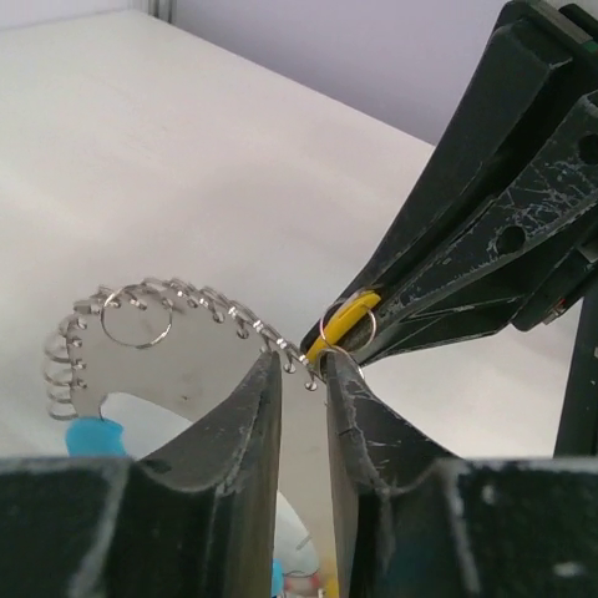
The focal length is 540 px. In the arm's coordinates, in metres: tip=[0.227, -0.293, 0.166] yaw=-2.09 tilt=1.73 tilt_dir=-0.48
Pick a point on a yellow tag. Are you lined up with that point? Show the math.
Yellow tag: pixel (355, 308)
Where the gripper would land if it went straight down: (227, 588)
Gap right in the image ≈ 0.018 m
Gap up in the image ≈ 0.030 m
Image right, in the arm's axes = (cos(yaw), sin(yaw)) = (cos(-2.09), sin(-2.09)) = (-0.496, -0.868)
Image up, in the arm's axes = (-sin(yaw), cos(yaw)) = (0.868, -0.496)
Move = gap right * image right + gap up * image up = 0.018 * (-0.496, -0.868) + 0.030 * (0.868, -0.496) = (0.017, -0.031) m
New position = tip + move = (0.227, -0.293) + (0.017, -0.031) = (0.244, -0.324) m
Distance to move = sqrt(0.017^2 + (-0.031)^2) = 0.035 m
Lined up (within 0.02 m)? 0.035 >= 0.02, so no
